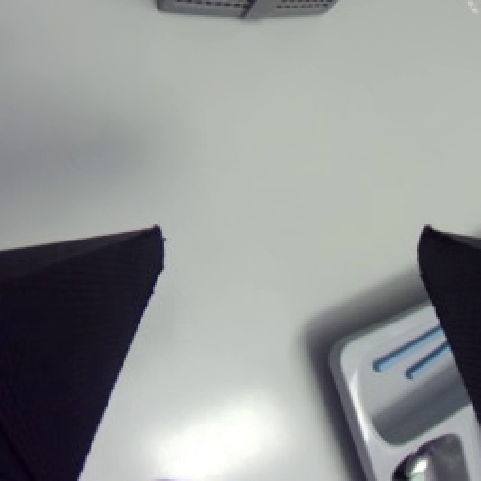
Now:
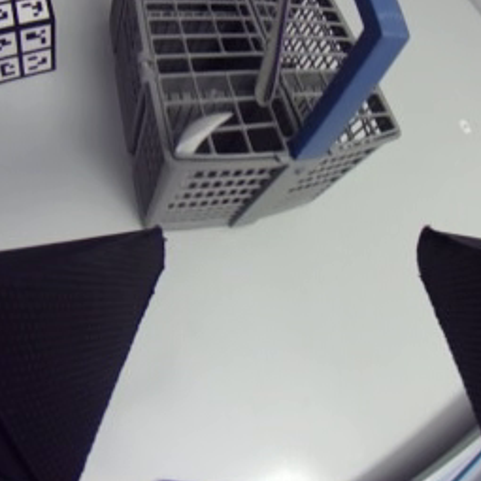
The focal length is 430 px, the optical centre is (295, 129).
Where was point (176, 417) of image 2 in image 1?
[138, 186]
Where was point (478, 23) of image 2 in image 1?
out of view
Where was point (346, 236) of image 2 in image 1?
[347, 56]
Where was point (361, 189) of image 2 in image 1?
[366, 23]
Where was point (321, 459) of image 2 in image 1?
[294, 278]
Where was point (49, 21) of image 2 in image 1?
out of view
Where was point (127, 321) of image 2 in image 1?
on the gripper
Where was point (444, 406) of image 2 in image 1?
hidden
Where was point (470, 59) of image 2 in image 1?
out of view
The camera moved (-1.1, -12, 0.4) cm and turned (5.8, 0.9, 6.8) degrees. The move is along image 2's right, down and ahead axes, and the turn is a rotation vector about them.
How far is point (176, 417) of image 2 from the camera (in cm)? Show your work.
Same point in image 1: (138, 186)
Lens distortion: too large to triangulate
Depth ≈ 22.4 cm
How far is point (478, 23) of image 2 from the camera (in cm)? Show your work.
Same point in image 1: out of view, so can't triangulate
Depth ≈ 69.1 cm
